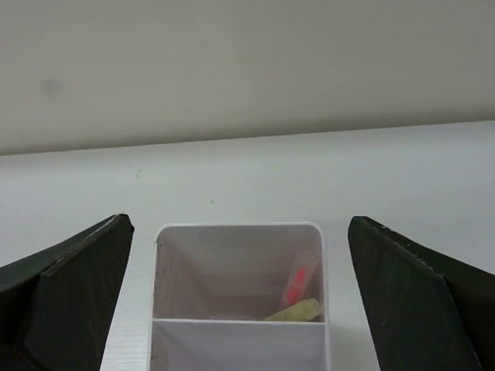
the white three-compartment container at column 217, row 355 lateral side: left
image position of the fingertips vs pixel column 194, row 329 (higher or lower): higher
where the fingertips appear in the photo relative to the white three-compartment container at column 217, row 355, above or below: above
